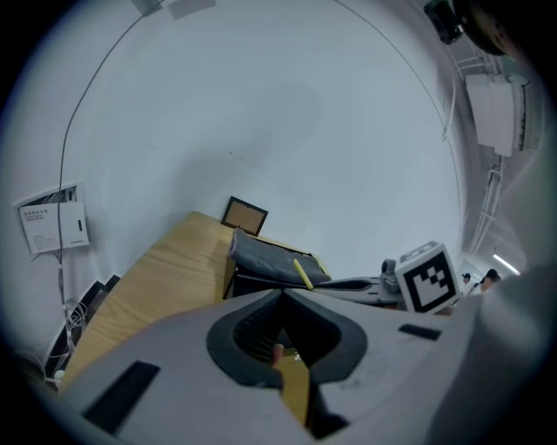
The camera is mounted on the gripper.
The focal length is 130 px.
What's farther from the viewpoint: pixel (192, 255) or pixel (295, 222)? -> Pixel (295, 222)
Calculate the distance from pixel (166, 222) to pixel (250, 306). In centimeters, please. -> Approximately 58 centimeters
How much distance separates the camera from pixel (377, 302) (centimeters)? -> Approximately 12 centimeters
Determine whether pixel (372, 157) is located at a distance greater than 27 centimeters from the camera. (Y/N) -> Y
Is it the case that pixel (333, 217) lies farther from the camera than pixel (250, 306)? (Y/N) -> Y
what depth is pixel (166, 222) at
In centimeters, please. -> Approximately 45 centimeters
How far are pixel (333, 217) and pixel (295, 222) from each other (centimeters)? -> Approximately 19 centimeters
